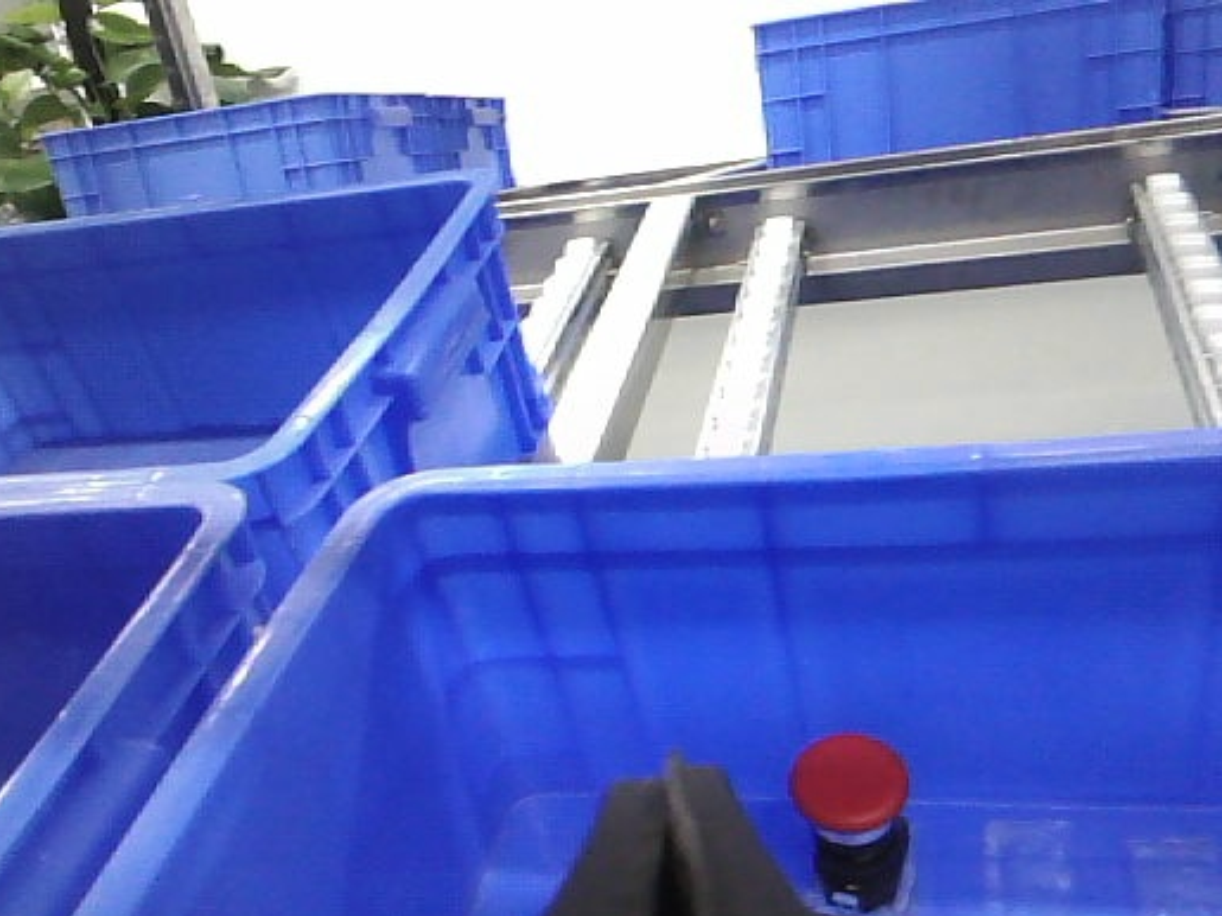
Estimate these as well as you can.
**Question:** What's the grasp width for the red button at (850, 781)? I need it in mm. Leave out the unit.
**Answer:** 37

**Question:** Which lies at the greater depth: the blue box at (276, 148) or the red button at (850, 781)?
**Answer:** blue box

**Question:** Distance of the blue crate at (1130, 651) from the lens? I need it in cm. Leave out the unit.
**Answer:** 39.3

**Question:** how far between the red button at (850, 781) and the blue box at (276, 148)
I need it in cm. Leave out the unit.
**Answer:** 135.4

